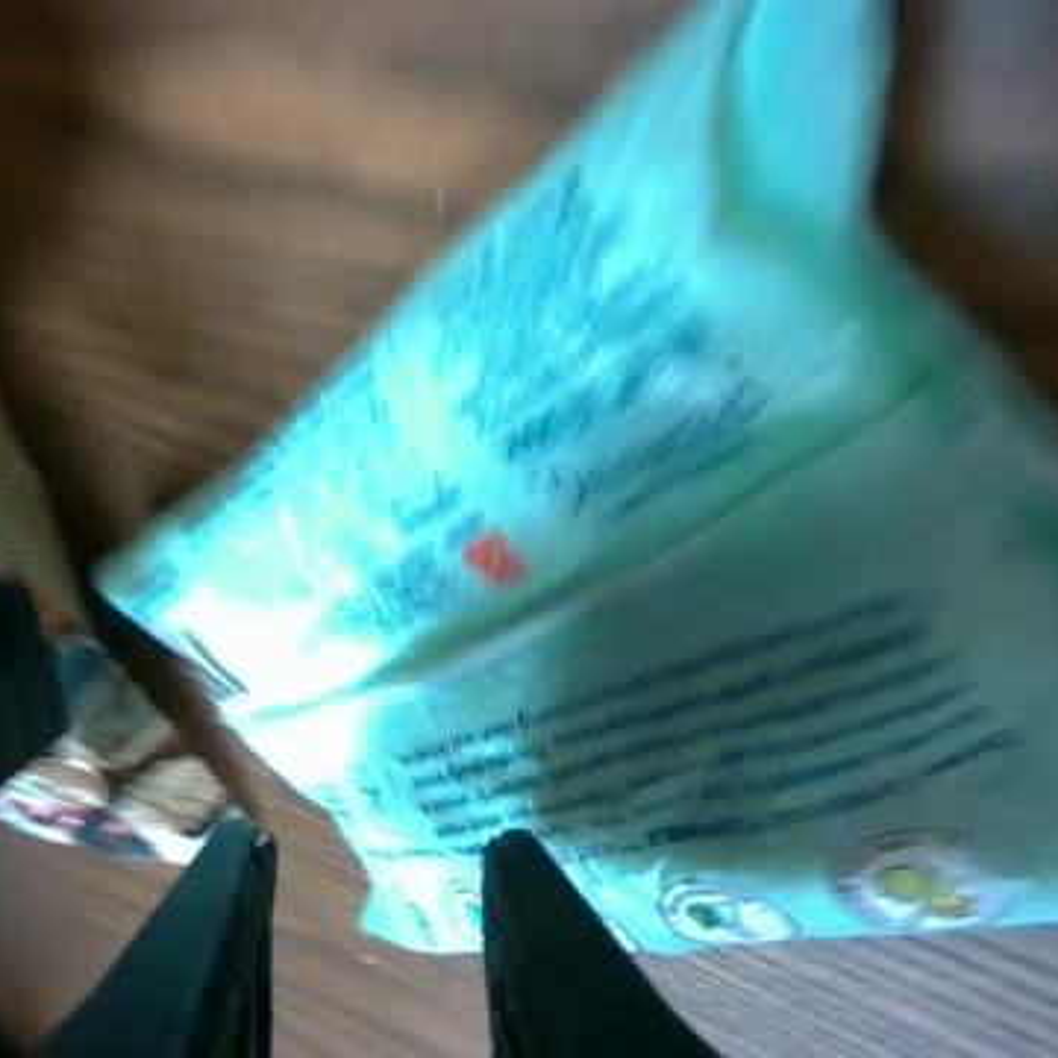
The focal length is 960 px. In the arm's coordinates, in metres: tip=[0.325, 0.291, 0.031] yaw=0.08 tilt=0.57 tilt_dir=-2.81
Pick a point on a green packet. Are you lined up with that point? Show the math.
Green packet: at (671, 583)
Spot straight below the gripper: (478, 776)
Error right in the image ≈ 0.017 m
Error up in the image ≈ 0.031 m
Image right, in the arm's axes = (cos(yaw), sin(yaw)) = (cos(0.08), sin(0.08)) = (0.997, 0.080)
Image up, in the arm's axes = (-sin(yaw), cos(yaw)) = (-0.080, 0.997)
Move = error right · image right + error up · image up = 0.017 · (0.997, 0.080) + 0.031 · (-0.080, 0.997) = (0.014, 0.032) m
Target = tip + move = (0.325, 0.291) + (0.014, 0.032) = (0.339, 0.323) m
Length of the move = √(0.014² + 0.032²) = 0.035 m
Lined up (within 0.02 m)? 0.035 ≥ 0.02, so no
